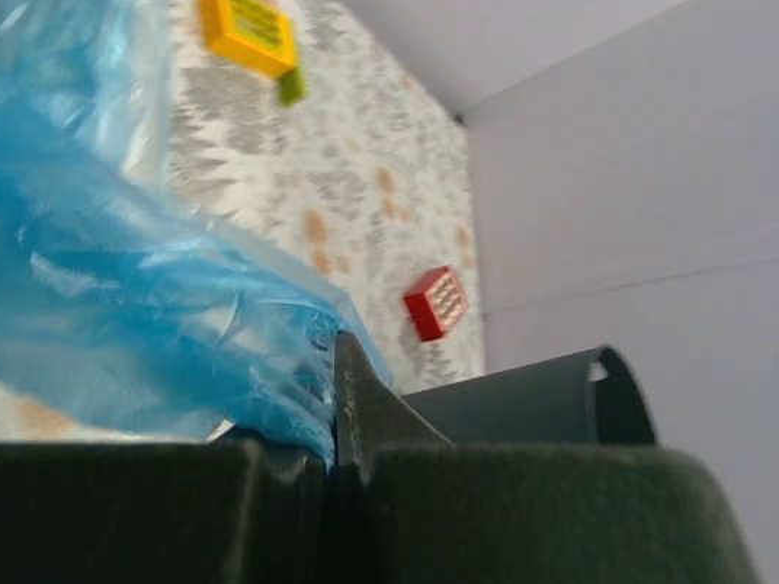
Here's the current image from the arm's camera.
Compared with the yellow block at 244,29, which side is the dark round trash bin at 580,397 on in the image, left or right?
right
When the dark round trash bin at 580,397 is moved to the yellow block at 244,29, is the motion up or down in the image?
up
